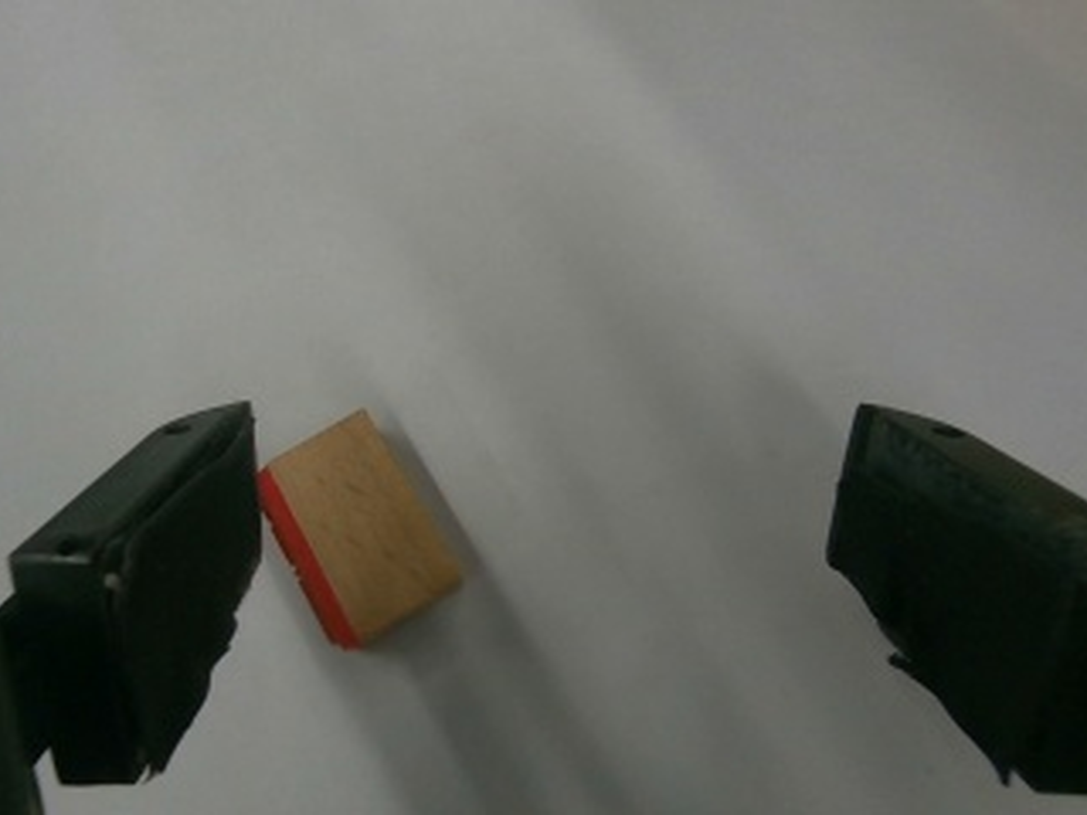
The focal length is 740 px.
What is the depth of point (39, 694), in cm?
6.5
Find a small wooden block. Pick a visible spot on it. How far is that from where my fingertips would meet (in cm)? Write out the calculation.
Where the fingertips would meet: at (528, 463), depth ≈ 11.2 cm
Small wooden block: at (354, 531), depth ≈ 12.7 cm
Forward = object depth - fingertip depth = 12.7 - 11.2 = 1.5 cm
Right of the fingertips ≈ -2.9 cm
Down from the fingertips ≈ 1.3 cm
Distance = sqrt(forward^2 + right^2 + down^2) = sqrt(1.5^2 + (-2.9)^2 + 1.3^2) = 3.5 cm
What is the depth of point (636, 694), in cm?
13.4
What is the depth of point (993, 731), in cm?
7.1
